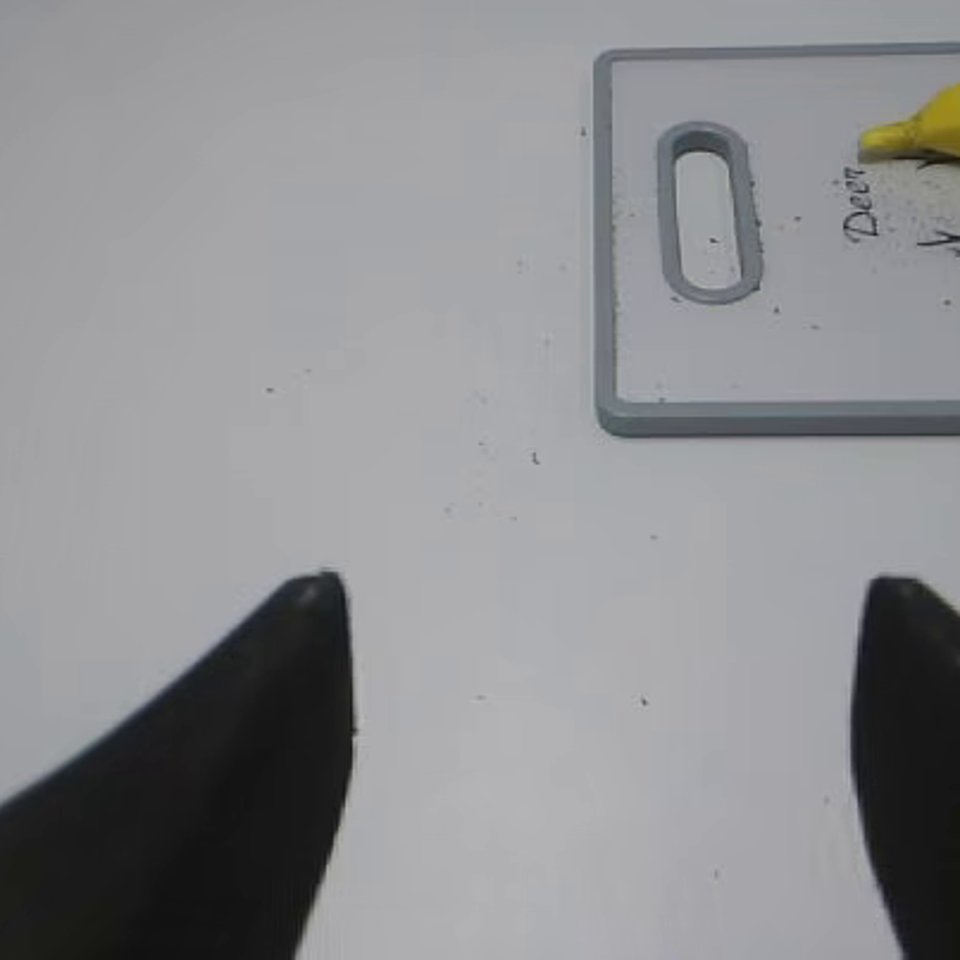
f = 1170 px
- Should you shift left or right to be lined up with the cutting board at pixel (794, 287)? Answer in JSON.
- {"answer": "right"}
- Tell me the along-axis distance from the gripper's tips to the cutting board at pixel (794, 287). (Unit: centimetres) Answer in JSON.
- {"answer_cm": 33.6}
